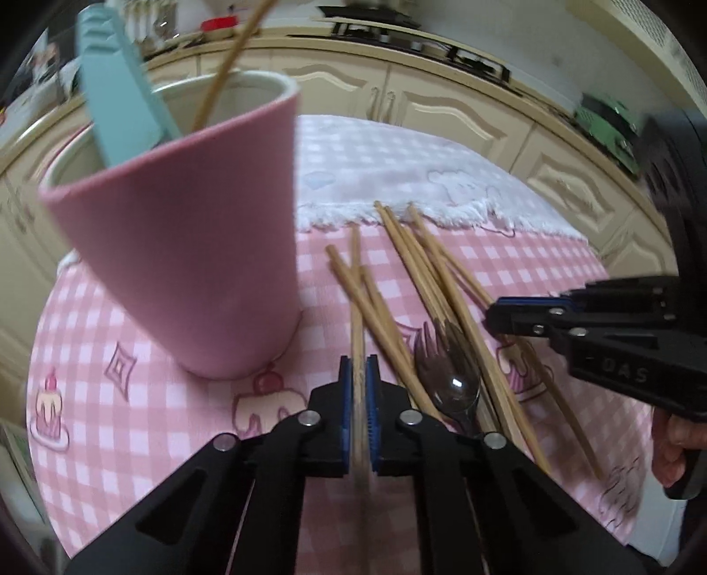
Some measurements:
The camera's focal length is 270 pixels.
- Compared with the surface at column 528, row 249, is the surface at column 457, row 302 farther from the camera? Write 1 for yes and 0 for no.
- 0
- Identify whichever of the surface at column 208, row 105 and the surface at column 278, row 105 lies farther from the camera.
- The surface at column 208, row 105
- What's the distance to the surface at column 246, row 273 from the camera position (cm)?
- About 7.0 centimeters
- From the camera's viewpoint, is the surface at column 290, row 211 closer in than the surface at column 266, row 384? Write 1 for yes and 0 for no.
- 1
